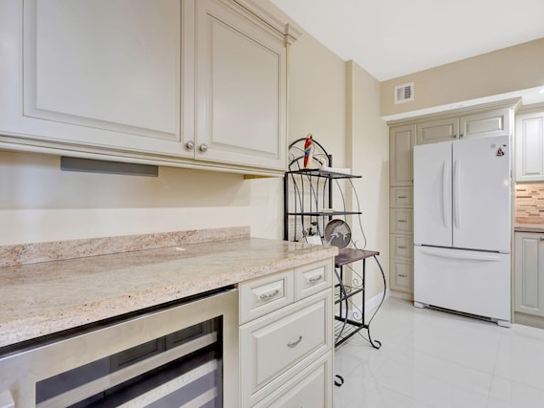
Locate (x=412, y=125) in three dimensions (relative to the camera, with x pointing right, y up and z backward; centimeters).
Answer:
(165, 92, -339)

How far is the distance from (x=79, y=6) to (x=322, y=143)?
1.93 meters

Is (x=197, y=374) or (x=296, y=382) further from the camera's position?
(x=296, y=382)

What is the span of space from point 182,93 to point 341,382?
6.41 ft

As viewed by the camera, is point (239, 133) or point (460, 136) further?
point (460, 136)

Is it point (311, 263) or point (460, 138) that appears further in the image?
point (460, 138)

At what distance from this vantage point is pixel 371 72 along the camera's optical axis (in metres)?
3.13

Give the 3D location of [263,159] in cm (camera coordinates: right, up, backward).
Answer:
(-5, 25, -159)

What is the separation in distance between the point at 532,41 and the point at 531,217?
5.77 feet

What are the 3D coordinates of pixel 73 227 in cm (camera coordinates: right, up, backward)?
(-80, -10, -120)

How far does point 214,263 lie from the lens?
3.68 ft

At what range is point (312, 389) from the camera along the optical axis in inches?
53.6

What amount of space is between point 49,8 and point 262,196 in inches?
54.0

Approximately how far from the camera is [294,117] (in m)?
2.27

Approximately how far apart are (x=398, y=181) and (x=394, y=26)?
1.70 meters

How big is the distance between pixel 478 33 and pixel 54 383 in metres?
3.39

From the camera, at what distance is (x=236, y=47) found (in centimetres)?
144

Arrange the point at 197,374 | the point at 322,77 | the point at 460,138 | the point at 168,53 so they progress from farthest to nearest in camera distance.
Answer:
1. the point at 460,138
2. the point at 322,77
3. the point at 168,53
4. the point at 197,374

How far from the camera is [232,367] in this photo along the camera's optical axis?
1003mm

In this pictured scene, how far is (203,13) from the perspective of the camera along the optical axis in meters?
1.29

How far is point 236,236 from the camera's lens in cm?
181

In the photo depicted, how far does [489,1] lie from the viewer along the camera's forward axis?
205 centimetres

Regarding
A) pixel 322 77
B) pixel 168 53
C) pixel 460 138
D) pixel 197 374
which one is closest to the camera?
pixel 197 374
